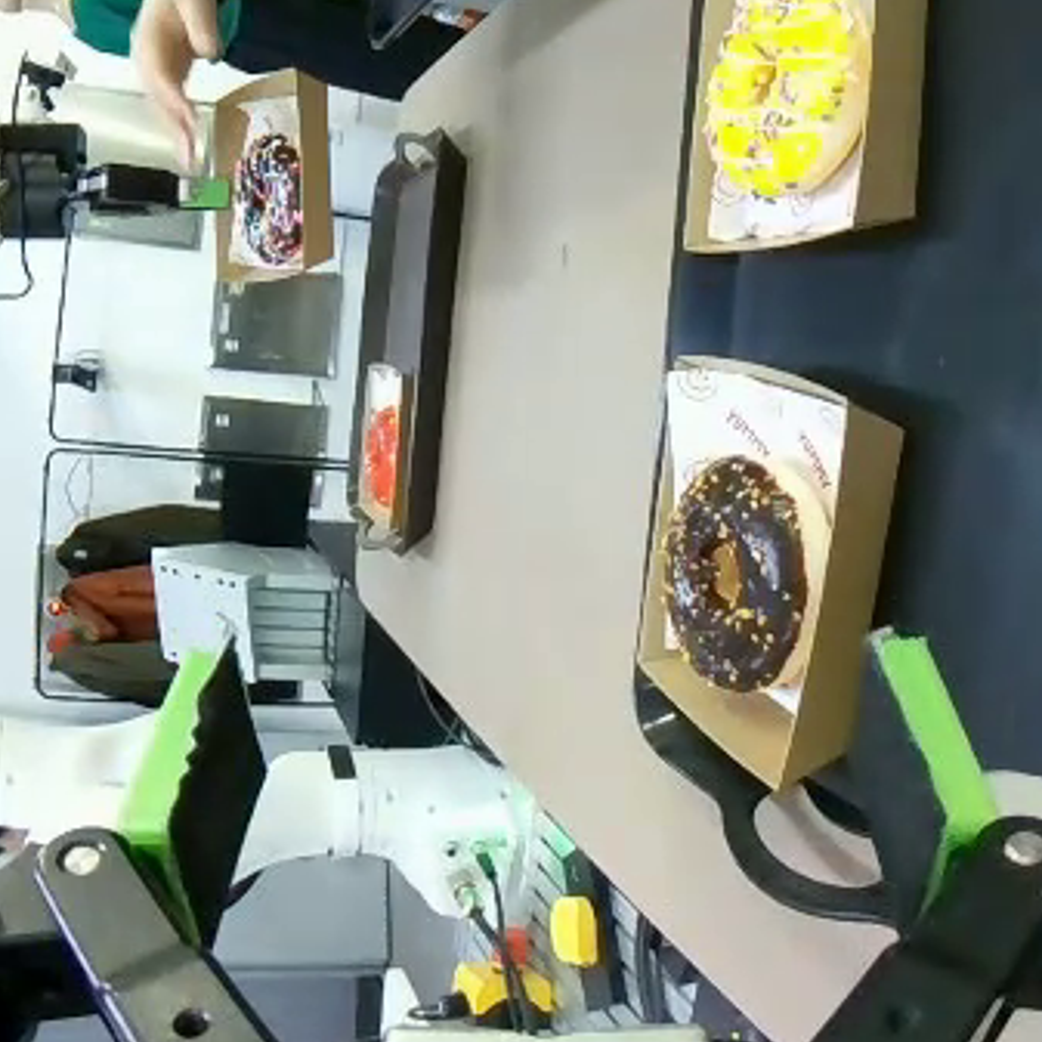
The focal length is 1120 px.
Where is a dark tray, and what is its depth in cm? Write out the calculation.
Pixel: (406, 338)
Edges: (385, 547), (424, 138)
Apparent span = √((424 − 385)² + (547 − 138)²) = 411 px
Real span ≈ 41.1 cm
Distance from the camera = focal length × real span ÷ apparent span = 1120 × 41.1 ÷ 411 = 112.0 cm
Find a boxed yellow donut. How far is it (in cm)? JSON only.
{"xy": [811, 29], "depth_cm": 40.7}
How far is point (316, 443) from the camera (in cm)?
447.7
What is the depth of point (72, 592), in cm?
377.0
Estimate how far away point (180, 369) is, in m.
4.268
